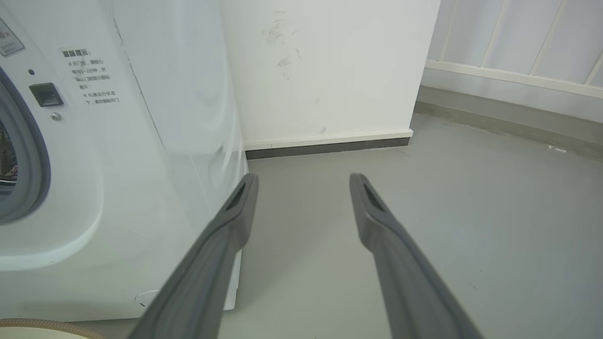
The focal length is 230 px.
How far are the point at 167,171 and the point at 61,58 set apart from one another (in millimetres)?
133

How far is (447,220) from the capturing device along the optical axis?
67.3cm

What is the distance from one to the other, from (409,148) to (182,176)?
932mm

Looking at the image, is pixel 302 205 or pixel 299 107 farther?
pixel 299 107

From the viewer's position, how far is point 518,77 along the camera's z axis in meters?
1.119

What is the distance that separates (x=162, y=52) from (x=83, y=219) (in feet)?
0.830

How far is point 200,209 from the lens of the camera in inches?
13.38

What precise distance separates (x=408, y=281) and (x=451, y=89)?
1.615m

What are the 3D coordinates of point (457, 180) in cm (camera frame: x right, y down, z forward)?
(55.1, 4.5, 80.9)

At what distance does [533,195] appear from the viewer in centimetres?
73.4

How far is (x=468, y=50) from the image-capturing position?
1203 mm

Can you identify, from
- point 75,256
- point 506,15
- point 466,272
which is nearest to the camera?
point 75,256

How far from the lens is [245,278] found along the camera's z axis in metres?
0.561

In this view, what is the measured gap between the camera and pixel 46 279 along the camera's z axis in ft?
1.161

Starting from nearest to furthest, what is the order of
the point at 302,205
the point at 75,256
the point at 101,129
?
the point at 101,129 → the point at 75,256 → the point at 302,205

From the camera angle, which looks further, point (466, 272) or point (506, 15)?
point (506, 15)

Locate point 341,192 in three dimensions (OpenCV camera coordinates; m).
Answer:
(0.139, 0.085, 0.789)

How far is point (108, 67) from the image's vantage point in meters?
0.192

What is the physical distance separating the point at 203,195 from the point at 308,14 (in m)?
0.644

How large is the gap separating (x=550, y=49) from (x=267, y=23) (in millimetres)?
1299

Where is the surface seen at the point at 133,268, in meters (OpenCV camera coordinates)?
(-0.264, 0.158, 0.358)

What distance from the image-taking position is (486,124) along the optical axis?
3.571 feet

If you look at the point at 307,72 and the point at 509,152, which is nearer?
the point at 307,72
